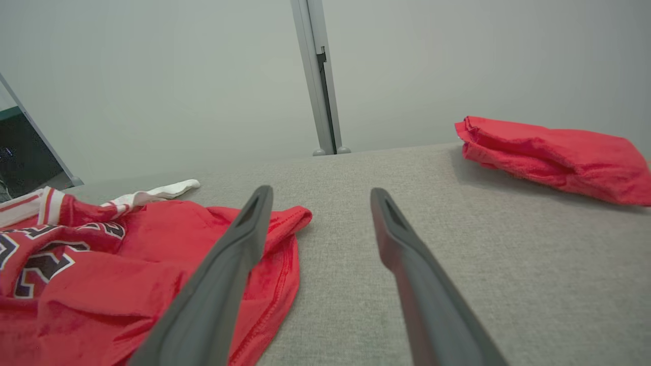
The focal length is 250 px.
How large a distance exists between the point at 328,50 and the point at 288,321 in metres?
0.555

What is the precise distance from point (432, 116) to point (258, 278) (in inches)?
22.40

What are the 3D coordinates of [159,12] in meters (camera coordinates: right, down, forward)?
(-0.379, -0.389, 0.563)

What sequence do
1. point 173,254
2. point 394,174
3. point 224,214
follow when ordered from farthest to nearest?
1. point 394,174
2. point 224,214
3. point 173,254

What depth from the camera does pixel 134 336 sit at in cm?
16.6

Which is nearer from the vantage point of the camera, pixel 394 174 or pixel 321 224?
pixel 321 224

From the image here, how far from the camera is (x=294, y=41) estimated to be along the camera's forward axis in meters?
0.561

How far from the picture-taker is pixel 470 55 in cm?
52.1

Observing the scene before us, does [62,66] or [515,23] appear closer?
[515,23]

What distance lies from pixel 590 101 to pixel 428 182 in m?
0.566

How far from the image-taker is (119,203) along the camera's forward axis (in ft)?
0.866

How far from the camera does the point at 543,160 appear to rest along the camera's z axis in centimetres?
22.5

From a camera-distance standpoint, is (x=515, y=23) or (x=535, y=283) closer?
(x=535, y=283)

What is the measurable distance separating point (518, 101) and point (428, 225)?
1.738 feet

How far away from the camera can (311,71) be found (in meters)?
0.593

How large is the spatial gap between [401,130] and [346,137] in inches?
5.60

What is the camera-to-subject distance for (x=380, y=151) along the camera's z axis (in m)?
0.390

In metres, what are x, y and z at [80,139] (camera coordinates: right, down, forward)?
(-0.810, -0.136, 0.807)

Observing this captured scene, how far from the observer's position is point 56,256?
19.5 cm

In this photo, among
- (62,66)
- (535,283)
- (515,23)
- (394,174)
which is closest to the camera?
(535,283)

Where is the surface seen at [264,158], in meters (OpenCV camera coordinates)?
(-0.173, -0.063, 0.737)

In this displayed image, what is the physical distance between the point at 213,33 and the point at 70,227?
0.528 m

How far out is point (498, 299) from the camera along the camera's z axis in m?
0.160
